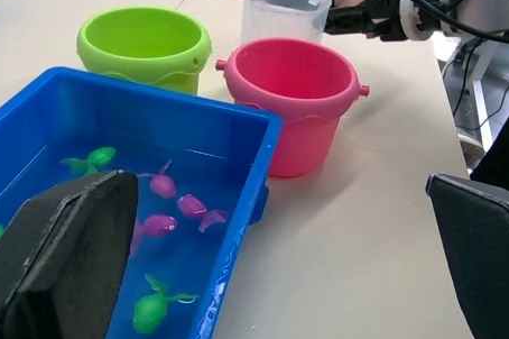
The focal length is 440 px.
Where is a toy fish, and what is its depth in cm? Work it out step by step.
Position in the image: (99, 157)
Edges: (71, 168), (114, 155)
Apparent size = sqrt((114 - 71)^2 + (168 - 155)^2) = 45 px
Actual size: about 3.6 cm
Depth = focal length * actual size / apparent size = 440 * 3.6 / 45 = 35.2 cm
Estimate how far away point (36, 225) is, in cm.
6.7
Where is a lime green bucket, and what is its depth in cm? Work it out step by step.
Position in the image: (162, 64)
Edges: (81, 30), (207, 57)
Apparent size = sqrt((207 - 81)^2 + (57 - 30)^2) = 129 px
Actual size: about 11.2 cm
Depth = focal length * actual size / apparent size = 440 * 11.2 / 129 = 38.2 cm
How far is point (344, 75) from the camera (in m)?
0.406
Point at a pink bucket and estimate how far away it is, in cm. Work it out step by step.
Position in the image: (296, 79)
Edges: (273, 38), (329, 150)
Apparent size = sqrt((329 - 273)^2 + (150 - 38)^2) = 125 px
Actual size: about 12.1 cm
Depth = focal length * actual size / apparent size = 440 * 12.1 / 125 = 42.6 cm
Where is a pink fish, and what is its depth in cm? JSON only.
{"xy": [191, 207], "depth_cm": 33.4}
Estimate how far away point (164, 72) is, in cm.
37.9
